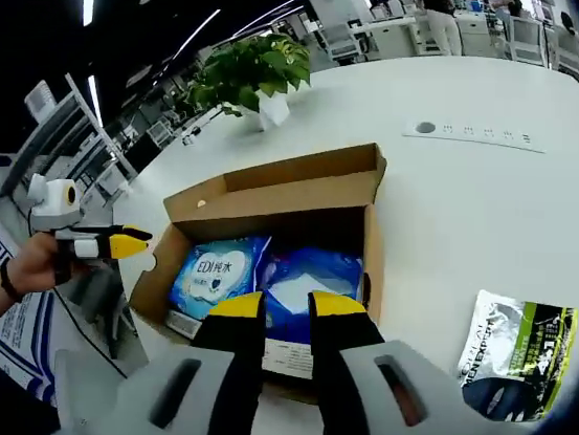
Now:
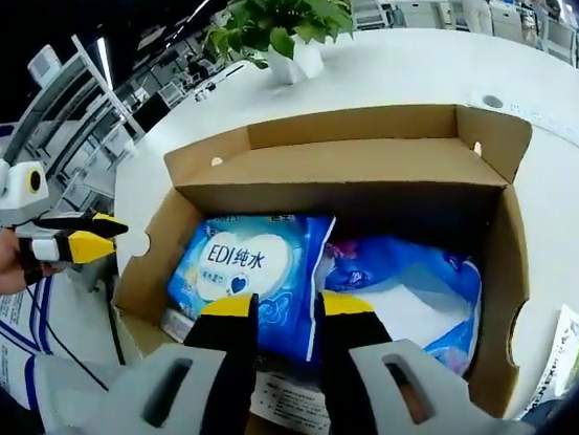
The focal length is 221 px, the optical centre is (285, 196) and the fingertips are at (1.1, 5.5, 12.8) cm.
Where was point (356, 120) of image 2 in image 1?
[301, 165]
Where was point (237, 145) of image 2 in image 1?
[216, 190]
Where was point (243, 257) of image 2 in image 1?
[219, 266]
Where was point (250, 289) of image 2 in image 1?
[223, 285]
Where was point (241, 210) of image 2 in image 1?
[218, 236]
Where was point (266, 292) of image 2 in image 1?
[231, 286]
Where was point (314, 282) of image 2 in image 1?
[260, 277]
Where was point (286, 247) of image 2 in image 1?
[244, 258]
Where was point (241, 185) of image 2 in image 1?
[218, 219]
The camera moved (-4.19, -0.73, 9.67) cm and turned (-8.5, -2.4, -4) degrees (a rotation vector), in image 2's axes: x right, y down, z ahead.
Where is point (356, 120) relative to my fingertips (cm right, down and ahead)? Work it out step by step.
Same point in image 1: (301, 165)
Lens distortion: too large to triangulate
Estimated depth ≈ 24.6 cm
Right of the camera ≈ 8.5 cm
Down from the camera ≈ -9.2 cm
Offset = (right, down, depth) − fingertips = (8.5, -9.2, 24.6) − (1.1, 5.5, 12.8) = (7.4, -14.7, 11.8) cm
Would the fingertips close on that exact spot? no
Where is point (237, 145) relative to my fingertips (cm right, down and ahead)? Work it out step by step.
Same point in image 1: (216, 190)
Lens distortion: too large to triangulate
Estimated depth ≈ 31.3 cm
Right of the camera ≈ -7.1 cm
Down from the camera ≈ -7.5 cm
Offset = (right, down, depth) − fingertips = (-7.1, -7.5, 31.3) − (1.1, 5.5, 12.8) = (-8.2, -13.0, 18.5) cm
Would the fingertips close on that exact spot? no
